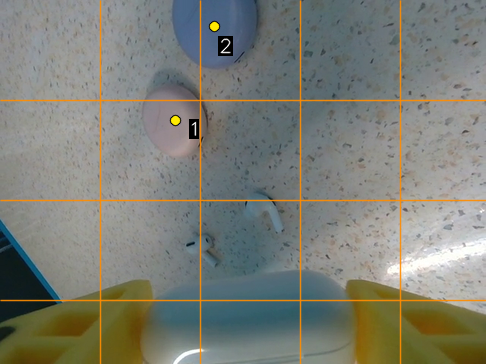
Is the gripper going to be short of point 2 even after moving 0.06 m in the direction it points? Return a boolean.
true
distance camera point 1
roughly 0.191 m
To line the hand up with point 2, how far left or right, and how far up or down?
0.017 m to the left and 0.078 m up
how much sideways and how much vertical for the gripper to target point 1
0.046 m to the left and 0.025 m up
